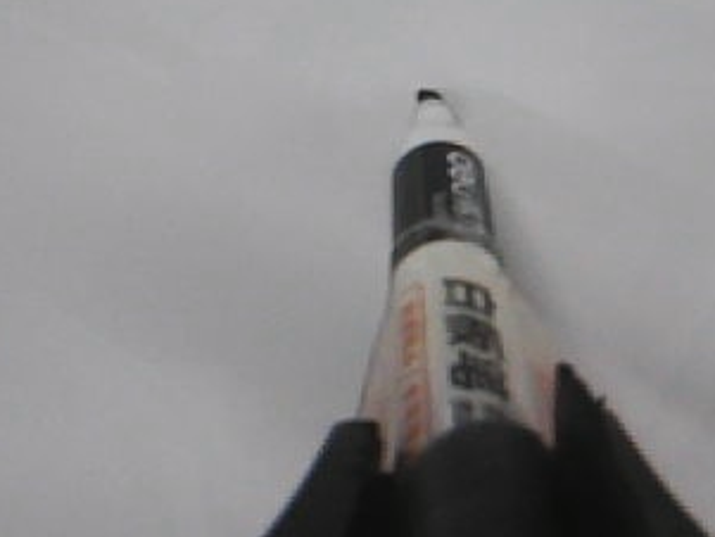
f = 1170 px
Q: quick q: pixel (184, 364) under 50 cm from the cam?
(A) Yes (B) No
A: A
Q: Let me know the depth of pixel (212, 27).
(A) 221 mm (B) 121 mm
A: A
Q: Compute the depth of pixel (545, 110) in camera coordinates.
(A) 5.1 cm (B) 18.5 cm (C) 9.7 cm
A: B
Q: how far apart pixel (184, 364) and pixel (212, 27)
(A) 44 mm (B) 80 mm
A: B
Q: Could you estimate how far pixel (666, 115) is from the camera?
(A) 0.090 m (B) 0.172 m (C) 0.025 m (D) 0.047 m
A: B
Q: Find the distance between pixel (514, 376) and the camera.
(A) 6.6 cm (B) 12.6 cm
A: B
